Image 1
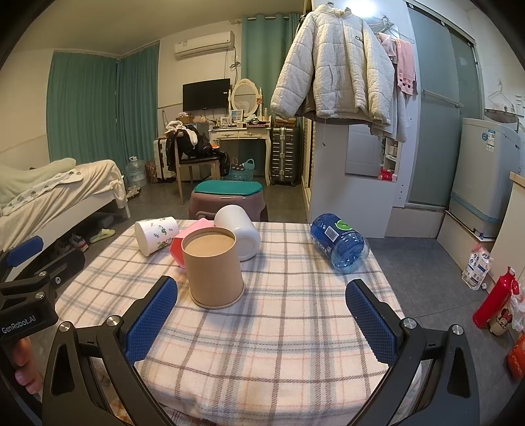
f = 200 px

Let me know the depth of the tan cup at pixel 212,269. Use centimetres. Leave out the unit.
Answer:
23.1
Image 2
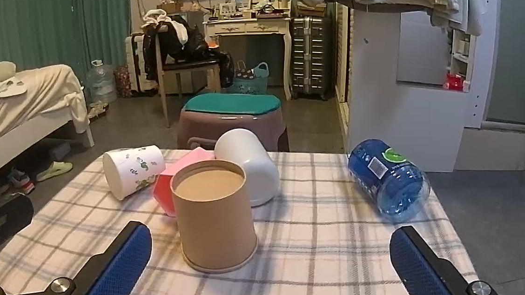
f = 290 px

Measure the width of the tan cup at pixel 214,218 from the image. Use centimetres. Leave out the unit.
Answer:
7.3
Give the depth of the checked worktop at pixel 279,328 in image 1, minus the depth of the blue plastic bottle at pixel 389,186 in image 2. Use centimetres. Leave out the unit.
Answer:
-7.8
